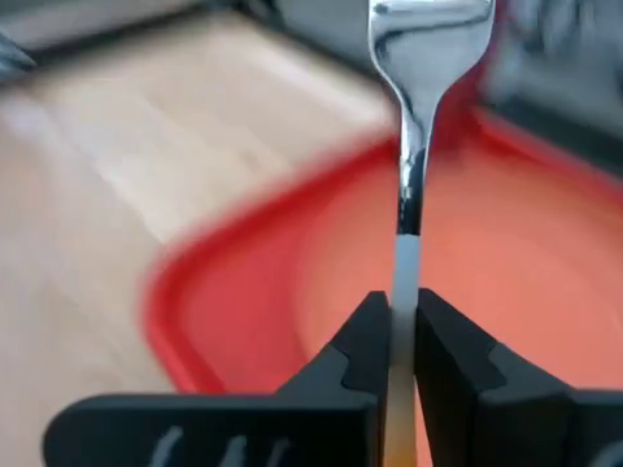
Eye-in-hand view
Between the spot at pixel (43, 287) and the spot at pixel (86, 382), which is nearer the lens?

the spot at pixel (86, 382)

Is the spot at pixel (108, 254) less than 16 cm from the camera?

no

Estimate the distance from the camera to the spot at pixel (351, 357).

6.7 cm

